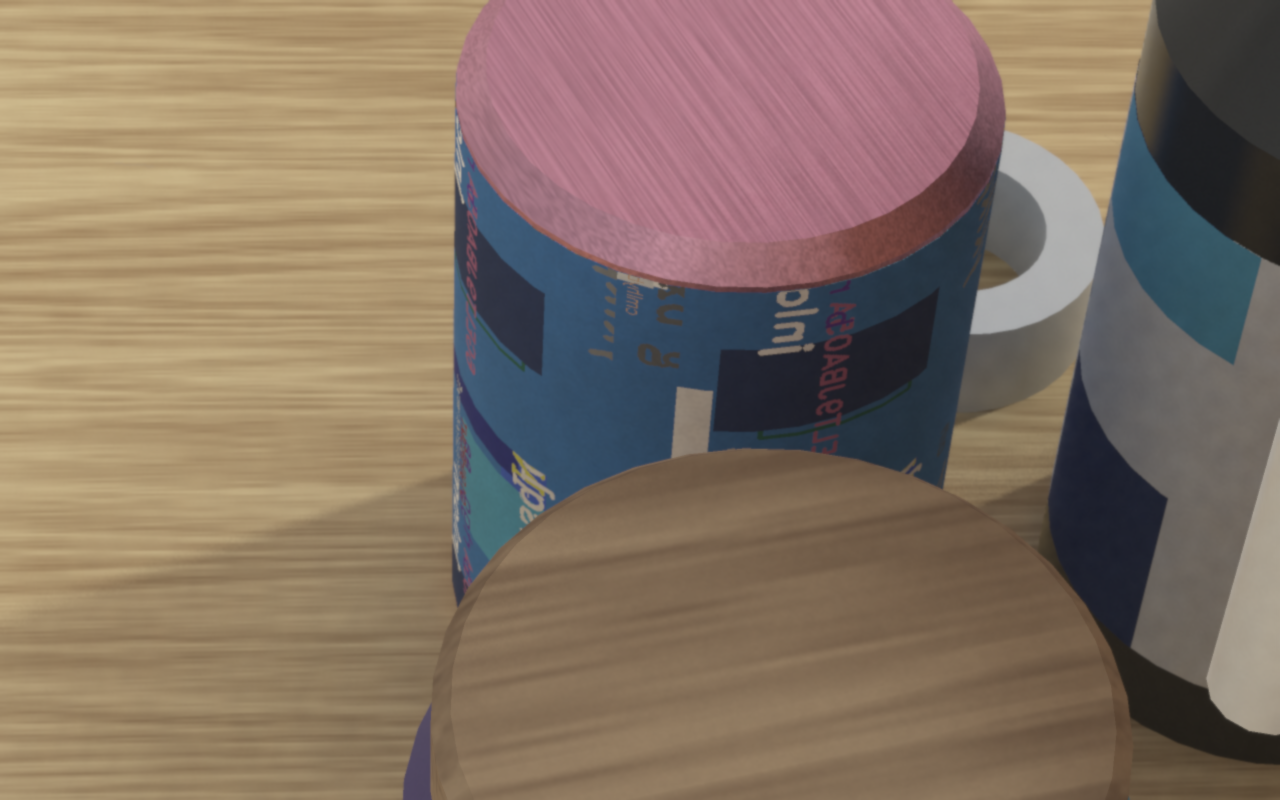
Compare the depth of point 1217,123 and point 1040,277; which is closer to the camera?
point 1217,123
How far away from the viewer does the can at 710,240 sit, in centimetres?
around 42 cm
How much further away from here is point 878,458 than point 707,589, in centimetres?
around 11 cm
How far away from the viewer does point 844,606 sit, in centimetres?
around 34 cm
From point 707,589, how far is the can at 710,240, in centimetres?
around 9 cm
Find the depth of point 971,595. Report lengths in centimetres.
around 34 cm
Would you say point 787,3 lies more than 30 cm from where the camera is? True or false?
true
